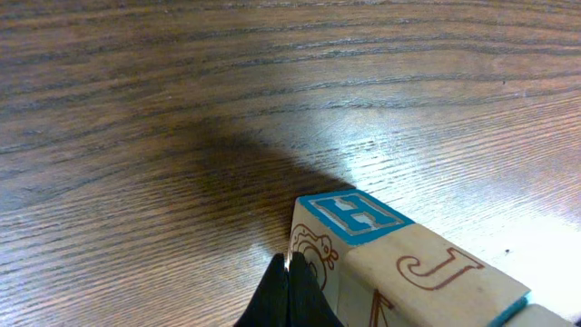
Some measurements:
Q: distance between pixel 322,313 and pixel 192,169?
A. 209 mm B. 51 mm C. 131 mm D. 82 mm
B
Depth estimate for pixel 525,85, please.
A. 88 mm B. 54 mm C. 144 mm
C
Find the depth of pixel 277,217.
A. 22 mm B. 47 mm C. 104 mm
C
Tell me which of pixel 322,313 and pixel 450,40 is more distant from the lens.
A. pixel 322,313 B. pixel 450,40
B
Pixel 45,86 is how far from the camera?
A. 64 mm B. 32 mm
A
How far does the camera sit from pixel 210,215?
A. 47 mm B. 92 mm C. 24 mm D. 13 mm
B
